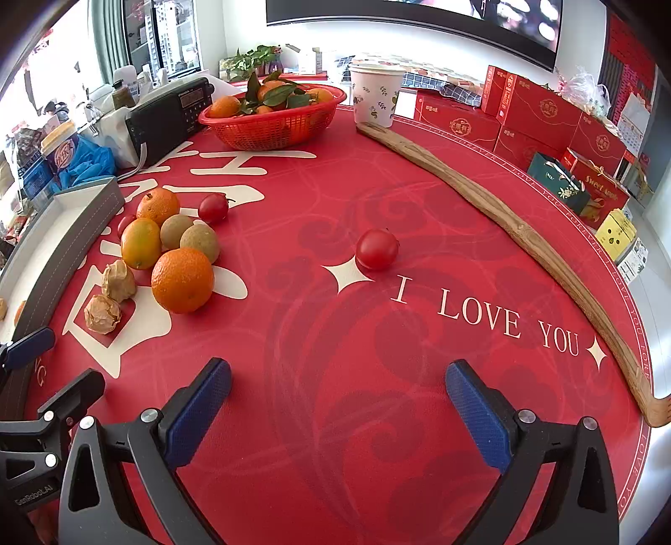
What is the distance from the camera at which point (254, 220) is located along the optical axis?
17.4cm

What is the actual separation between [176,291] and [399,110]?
150.0cm

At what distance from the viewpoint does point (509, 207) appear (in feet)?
0.639

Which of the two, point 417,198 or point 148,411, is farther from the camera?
point 417,198

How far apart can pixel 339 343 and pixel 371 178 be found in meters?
0.149

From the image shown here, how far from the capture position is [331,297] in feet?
0.450

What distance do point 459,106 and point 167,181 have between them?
1.315 meters

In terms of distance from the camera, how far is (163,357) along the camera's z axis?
0.372ft

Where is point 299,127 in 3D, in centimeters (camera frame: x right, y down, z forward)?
(-3.7, -15.5, 21.5)

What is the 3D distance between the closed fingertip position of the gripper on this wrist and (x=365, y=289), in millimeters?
39

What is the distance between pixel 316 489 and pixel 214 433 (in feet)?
0.168

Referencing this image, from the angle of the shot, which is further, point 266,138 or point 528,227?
point 266,138

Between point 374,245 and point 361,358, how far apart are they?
2.34 inches

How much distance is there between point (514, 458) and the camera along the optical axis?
0.150 feet

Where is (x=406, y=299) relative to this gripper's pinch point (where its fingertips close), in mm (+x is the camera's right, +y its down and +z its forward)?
(36, -30, 7)

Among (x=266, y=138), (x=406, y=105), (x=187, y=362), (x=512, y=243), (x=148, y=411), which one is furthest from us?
(x=406, y=105)

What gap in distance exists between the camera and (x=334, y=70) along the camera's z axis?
1084 mm

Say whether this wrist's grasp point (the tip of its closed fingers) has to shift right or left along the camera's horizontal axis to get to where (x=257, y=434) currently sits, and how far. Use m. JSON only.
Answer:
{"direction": "left", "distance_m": 0.036}

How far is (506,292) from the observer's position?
0.139 metres

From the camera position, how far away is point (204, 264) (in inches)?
4.66

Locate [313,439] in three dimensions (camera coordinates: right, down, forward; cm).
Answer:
(-1.0, 6.4, 9.6)

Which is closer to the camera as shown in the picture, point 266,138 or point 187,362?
point 187,362

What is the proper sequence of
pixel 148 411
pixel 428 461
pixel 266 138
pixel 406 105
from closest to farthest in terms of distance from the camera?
pixel 148 411, pixel 428 461, pixel 266 138, pixel 406 105

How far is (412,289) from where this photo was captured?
140 millimetres

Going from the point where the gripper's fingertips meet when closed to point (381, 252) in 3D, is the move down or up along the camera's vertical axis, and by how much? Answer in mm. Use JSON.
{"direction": "up", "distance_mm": 55}

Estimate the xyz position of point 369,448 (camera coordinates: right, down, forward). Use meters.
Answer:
(0.013, 0.068, 0.093)

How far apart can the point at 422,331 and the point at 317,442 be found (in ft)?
0.242
